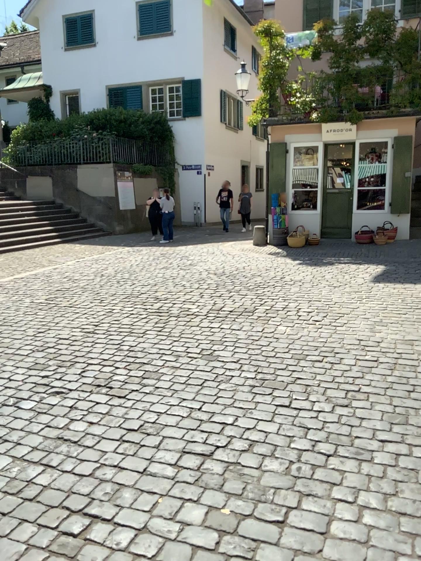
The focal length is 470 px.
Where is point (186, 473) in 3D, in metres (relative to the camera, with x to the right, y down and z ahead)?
(-0.14, 1.06, 2.55)

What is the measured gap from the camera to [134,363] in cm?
421

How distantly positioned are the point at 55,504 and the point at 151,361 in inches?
76.3

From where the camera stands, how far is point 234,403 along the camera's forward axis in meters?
3.31

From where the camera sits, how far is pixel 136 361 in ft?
14.0

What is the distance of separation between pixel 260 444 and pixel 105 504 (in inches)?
37.2

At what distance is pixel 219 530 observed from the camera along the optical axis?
2.13 meters

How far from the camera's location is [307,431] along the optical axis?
9.48 feet

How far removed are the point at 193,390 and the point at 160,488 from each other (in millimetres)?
1195

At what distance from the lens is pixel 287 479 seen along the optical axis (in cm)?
245

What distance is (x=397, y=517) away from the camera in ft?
7.09

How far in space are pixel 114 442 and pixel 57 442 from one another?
0.36m

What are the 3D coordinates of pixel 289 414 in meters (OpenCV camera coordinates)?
(0.52, 0.90, 3.11)

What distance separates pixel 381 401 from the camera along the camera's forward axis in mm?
3256

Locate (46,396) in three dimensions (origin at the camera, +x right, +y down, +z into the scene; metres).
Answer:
(-1.27, 0.91, 3.58)

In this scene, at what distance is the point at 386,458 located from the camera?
8.53 ft
